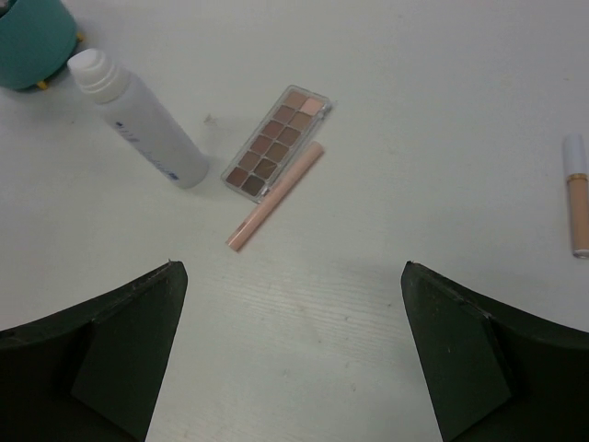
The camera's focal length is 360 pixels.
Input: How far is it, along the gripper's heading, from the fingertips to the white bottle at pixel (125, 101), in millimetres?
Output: ~156 mm.
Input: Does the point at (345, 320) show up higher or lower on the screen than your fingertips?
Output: Lower.
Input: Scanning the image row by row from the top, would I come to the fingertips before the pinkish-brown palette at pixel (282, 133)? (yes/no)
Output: No.
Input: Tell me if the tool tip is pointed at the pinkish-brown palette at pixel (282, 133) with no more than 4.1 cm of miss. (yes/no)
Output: No.
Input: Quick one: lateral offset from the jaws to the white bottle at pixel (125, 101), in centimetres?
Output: 12.3 cm to the left.
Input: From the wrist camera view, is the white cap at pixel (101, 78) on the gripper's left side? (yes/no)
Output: Yes.
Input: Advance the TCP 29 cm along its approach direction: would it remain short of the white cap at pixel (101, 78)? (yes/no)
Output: No.
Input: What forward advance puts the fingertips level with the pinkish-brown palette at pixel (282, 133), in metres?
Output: ~0.226 m.
